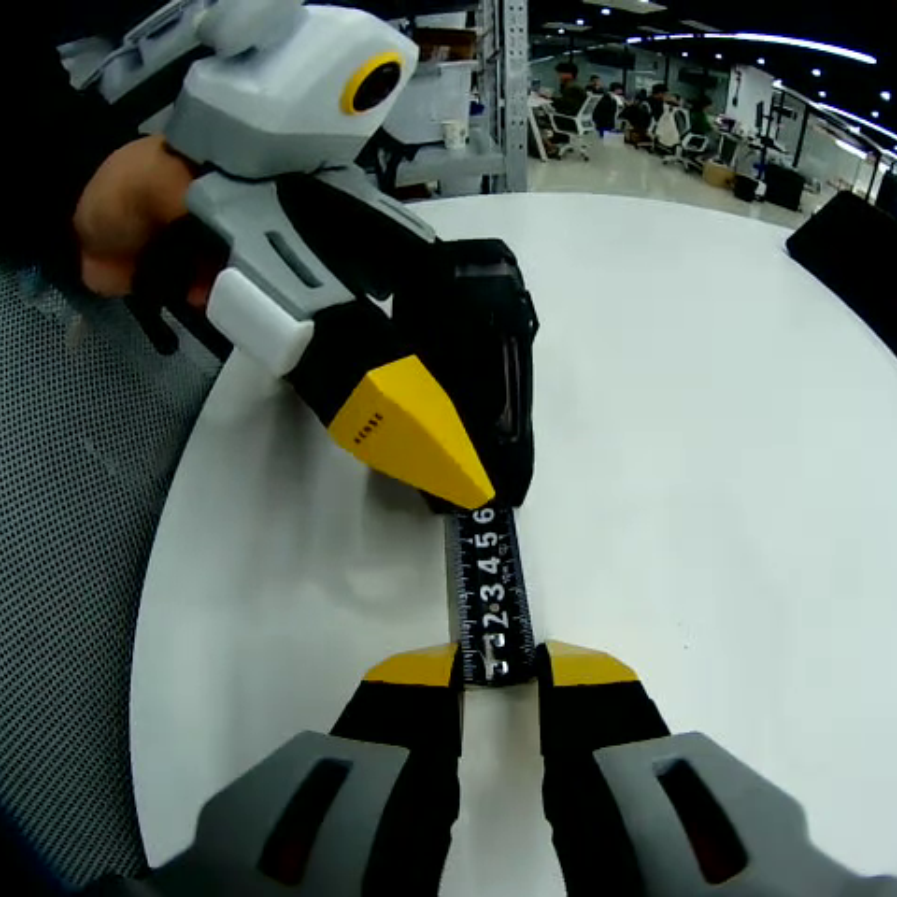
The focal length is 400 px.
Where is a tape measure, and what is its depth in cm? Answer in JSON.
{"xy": [486, 589], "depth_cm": 12.4}
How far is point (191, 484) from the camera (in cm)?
17.1
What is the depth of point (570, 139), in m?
3.050
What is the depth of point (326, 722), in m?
0.109
